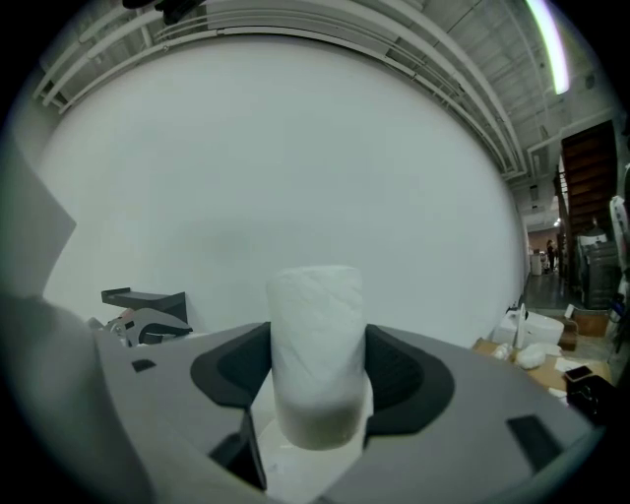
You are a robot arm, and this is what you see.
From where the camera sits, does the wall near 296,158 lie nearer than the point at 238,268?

No.

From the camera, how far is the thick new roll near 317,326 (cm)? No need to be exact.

I'd estimate 8 centimetres.

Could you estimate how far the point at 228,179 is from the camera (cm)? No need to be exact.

That's 28 centimetres.

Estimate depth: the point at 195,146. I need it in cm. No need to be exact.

It's roughly 26 centimetres from the lens.

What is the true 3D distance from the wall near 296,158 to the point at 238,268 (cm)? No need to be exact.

That's roughly 28 centimetres.

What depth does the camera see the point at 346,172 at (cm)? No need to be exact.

That's 35 centimetres.

